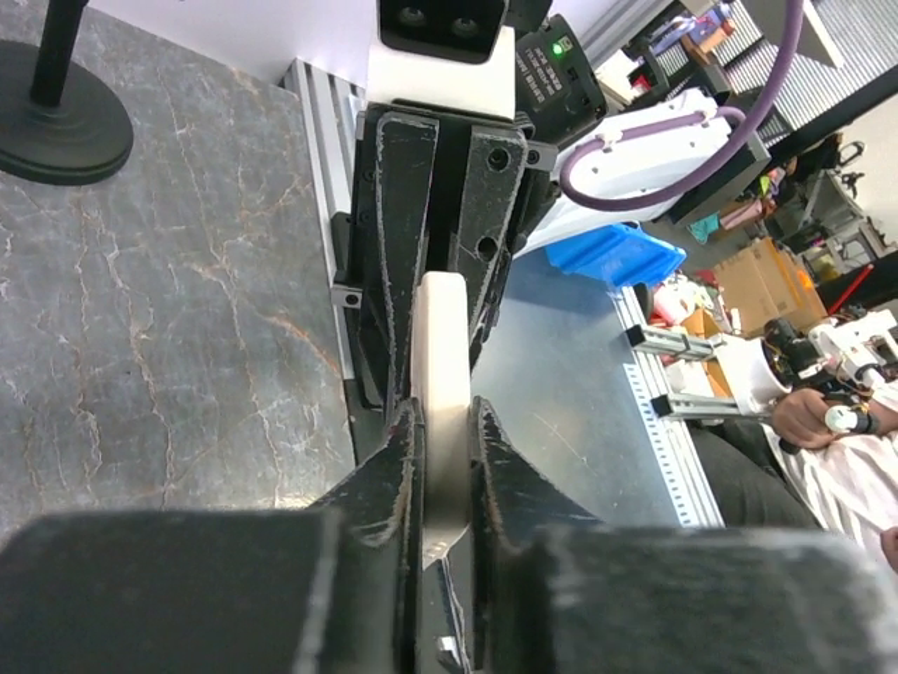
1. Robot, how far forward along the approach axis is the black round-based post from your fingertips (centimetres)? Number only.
27.1
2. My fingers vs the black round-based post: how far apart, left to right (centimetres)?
left 26.9
